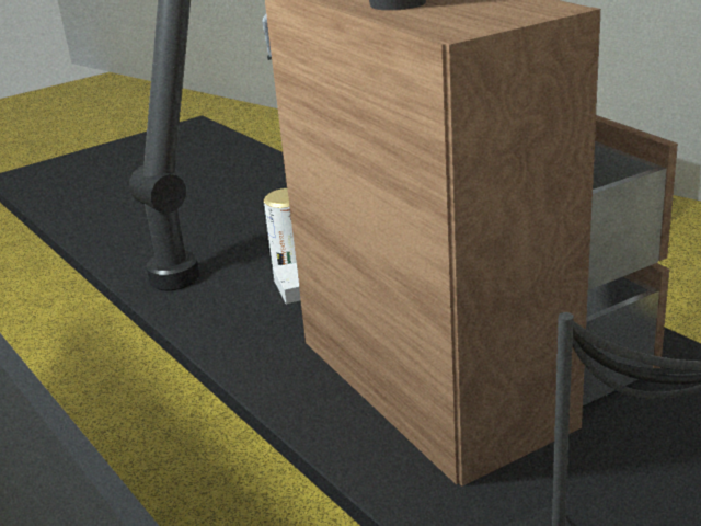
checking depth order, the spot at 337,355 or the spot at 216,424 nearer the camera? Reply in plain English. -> Should be the spot at 337,355.
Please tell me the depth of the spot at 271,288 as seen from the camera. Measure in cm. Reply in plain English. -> I'd estimate 141.3 centimetres.
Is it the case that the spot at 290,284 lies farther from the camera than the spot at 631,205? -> yes
